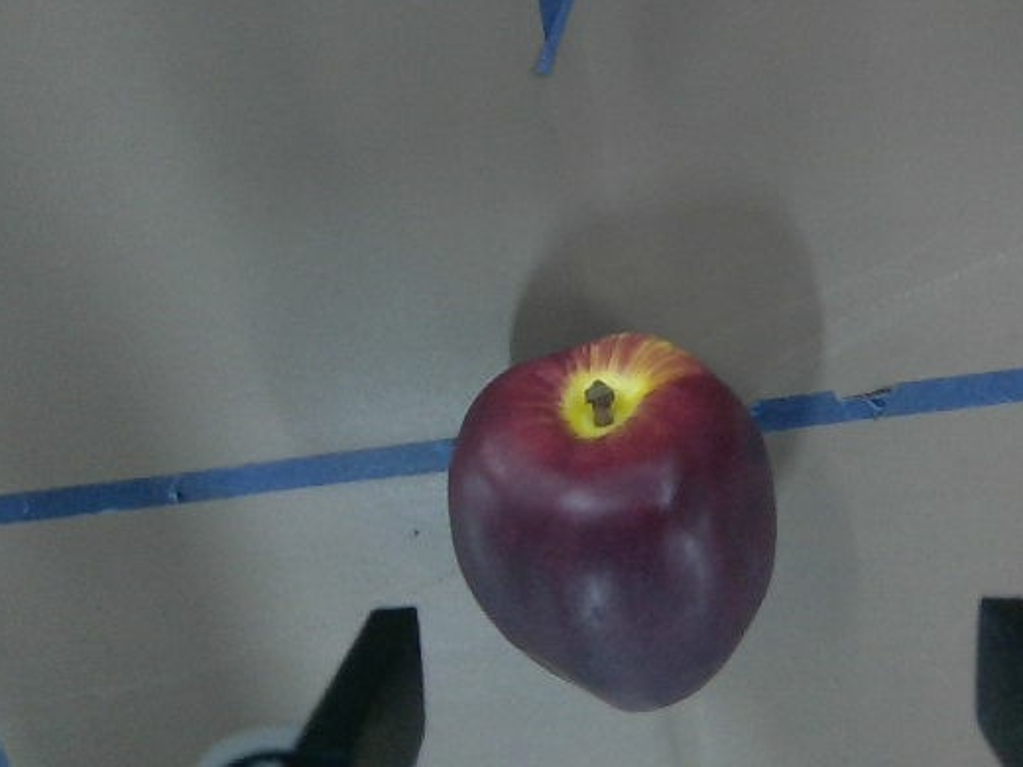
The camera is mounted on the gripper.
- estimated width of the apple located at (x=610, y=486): 3.1 inches.
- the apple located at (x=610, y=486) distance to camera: 7.4 inches.
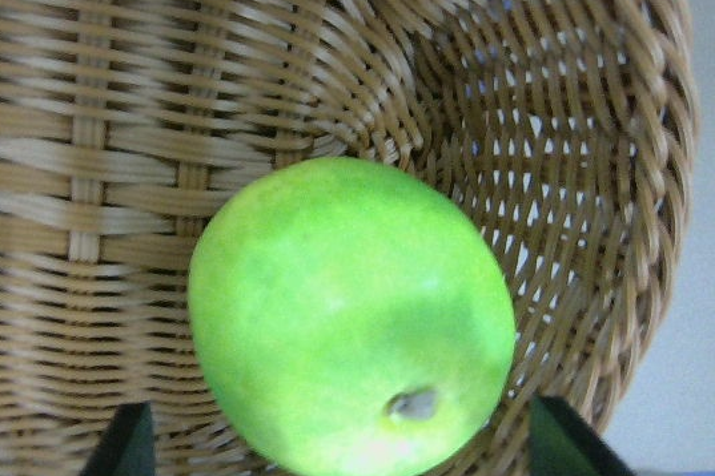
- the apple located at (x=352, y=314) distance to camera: 5.3 inches.
